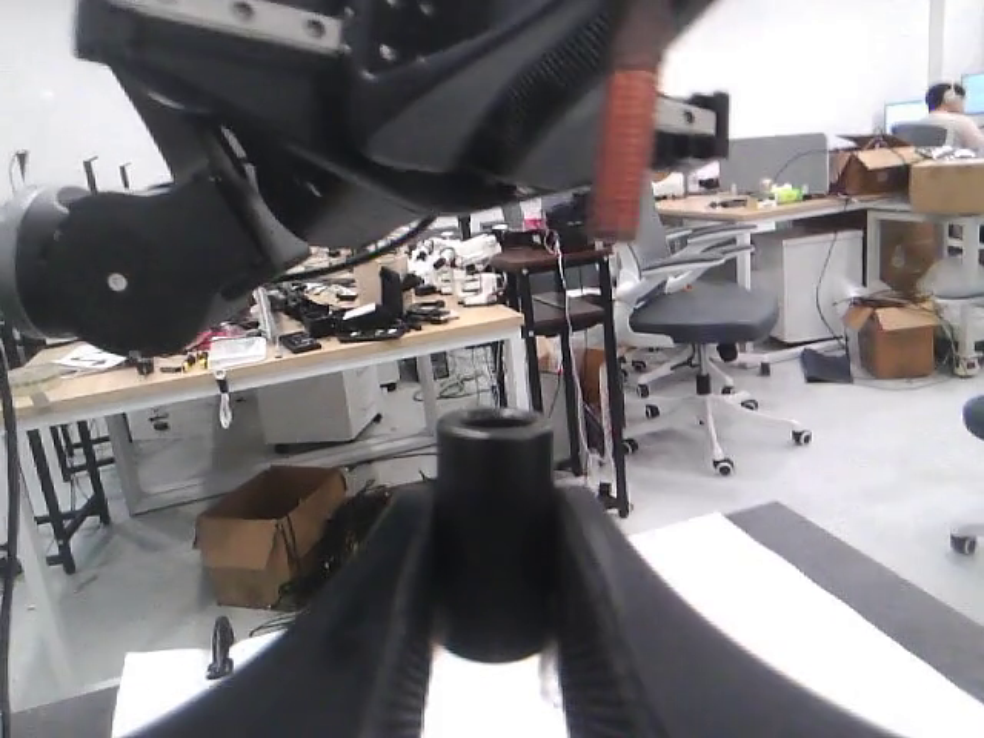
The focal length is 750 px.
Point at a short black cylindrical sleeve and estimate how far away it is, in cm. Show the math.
Position in the image: (494, 455)
Endpoints: (489, 662), (498, 408)
Apparent span = sqrt((498 - 489)^2 + (662 - 408)^2) = 254 px
Real span: about 3.5 cm
Depth = focal length * real span / apparent span = 750 * 3.5 / 254 = 10.3 cm
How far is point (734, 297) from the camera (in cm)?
276.1
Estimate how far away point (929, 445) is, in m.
2.52
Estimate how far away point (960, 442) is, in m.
2.52
